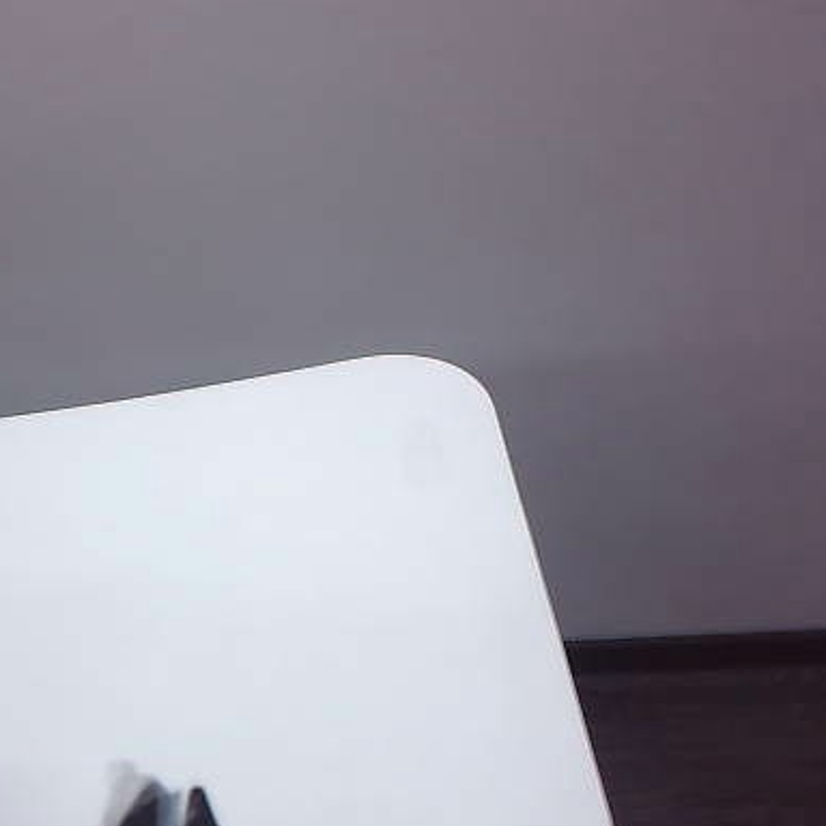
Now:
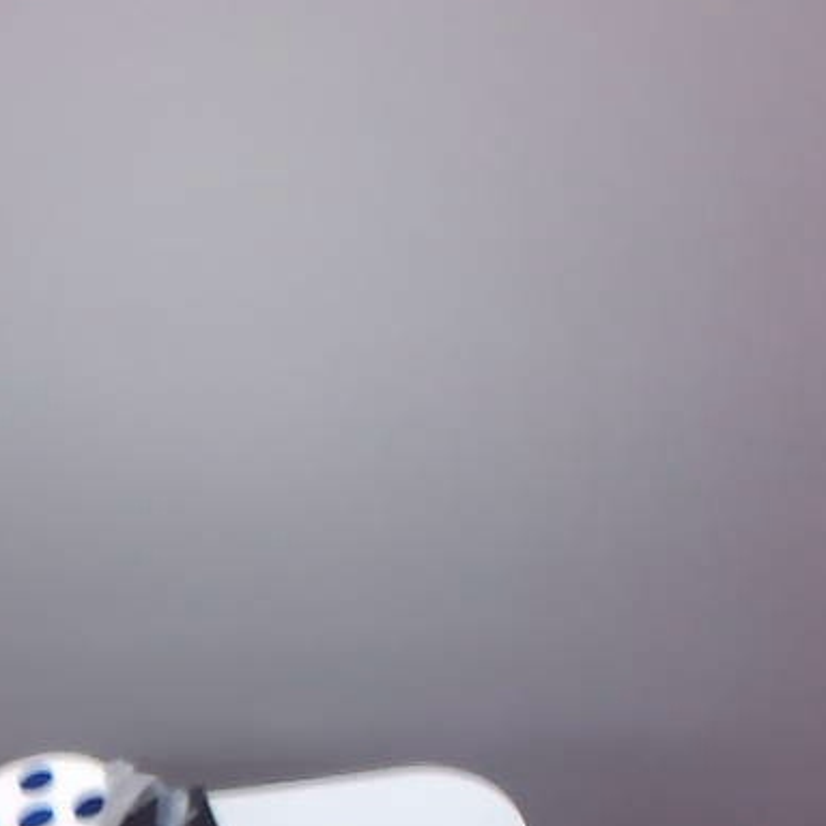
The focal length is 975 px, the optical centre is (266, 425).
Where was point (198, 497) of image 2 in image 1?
[122, 107]
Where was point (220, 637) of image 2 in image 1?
[162, 271]
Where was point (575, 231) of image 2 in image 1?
out of view
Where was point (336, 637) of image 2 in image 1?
[287, 263]
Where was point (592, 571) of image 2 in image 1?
[565, 166]
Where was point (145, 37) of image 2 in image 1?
out of view
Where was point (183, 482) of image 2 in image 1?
[102, 88]
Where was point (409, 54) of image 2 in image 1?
out of view
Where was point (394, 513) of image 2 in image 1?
[346, 111]
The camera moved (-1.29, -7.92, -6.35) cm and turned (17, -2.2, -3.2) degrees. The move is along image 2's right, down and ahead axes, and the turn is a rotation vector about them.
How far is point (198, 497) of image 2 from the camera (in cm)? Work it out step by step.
Same point in image 1: (122, 107)
Lens distortion: small
Without the rotation = (122, 107) rotated by (-17, 2.2, 3.2) degrees = (176, 402)
Parallax in y = 402 - 497 = -95 px
Pixels from centre = 402 - 425 = -23 px
Depth = (focal length * move down - pixels from centre * move ahead) / parallax = (975 * (-7.92) - (-23) * (-6.35)) / (-95) = (-7722 - 146.05) / (-95) = -7868.05 / (-95) = 82.8 cm
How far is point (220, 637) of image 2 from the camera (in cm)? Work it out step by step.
Same point in image 1: (162, 271)
Lens distortion: small
Without the rotation = (162, 271) rotated by (-17, 2.2, 3.2) degrees = (201, 558)
Parallax in y = 558 - 637 = -79 px
Pixels from centre = 558 - 425 = 133 px
Depth = (focal length * move down - pixels from centre * move ahead) / parallax = (975 * (-7.92) - 133 * (-6.35)) / (-79) = (-7722 - (-844.55)) / (-79) = -6877.45 / (-79) = 87.1 cm
